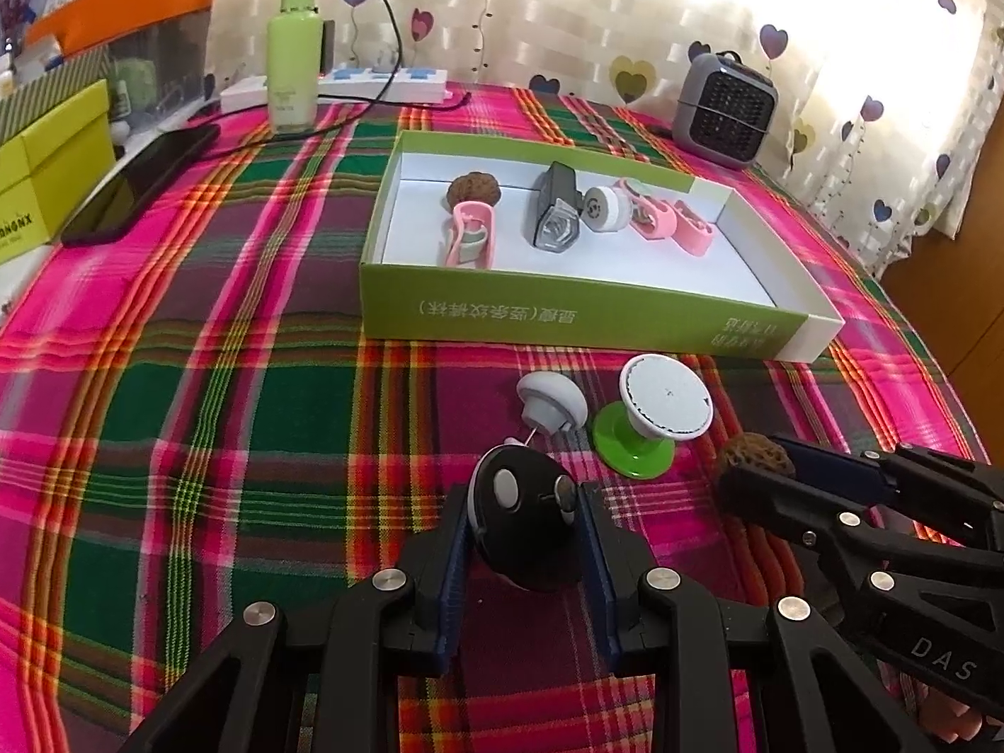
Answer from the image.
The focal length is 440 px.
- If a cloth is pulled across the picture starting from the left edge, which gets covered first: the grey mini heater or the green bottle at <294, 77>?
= the green bottle
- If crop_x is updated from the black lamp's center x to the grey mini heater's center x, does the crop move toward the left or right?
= right
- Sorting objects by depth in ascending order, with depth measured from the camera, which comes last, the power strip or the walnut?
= the power strip
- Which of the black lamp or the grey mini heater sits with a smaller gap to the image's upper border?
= the grey mini heater
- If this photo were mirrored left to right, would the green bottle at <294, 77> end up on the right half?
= yes
